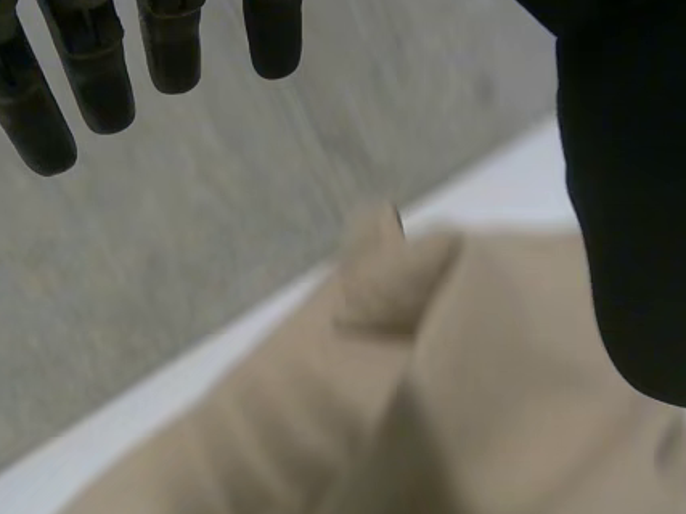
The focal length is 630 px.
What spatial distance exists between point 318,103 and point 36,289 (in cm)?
34.3

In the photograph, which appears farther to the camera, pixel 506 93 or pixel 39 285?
pixel 506 93

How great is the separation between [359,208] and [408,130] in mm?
101

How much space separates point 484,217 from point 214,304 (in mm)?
294

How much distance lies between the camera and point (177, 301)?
65.2 centimetres

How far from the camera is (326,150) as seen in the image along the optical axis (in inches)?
27.10

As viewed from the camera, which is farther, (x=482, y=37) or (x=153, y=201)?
(x=482, y=37)

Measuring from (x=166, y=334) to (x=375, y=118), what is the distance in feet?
1.064

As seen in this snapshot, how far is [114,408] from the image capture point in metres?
0.615

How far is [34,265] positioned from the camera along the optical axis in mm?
590

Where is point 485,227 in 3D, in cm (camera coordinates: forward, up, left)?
(64.0, 2.8, -14.0)

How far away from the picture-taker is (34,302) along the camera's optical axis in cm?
59.5

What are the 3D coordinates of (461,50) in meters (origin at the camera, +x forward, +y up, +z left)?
(0.730, 0.227, -0.130)

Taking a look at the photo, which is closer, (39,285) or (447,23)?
(39,285)

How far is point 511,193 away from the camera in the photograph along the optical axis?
676 millimetres

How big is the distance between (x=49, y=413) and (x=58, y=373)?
0.145ft

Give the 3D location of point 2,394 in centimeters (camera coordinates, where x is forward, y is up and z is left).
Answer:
(59.5, -13.6, 34.0)

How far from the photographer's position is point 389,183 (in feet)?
2.380

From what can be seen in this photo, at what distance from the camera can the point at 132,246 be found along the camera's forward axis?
0.625 meters

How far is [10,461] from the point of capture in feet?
1.984

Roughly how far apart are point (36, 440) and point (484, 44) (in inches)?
25.49
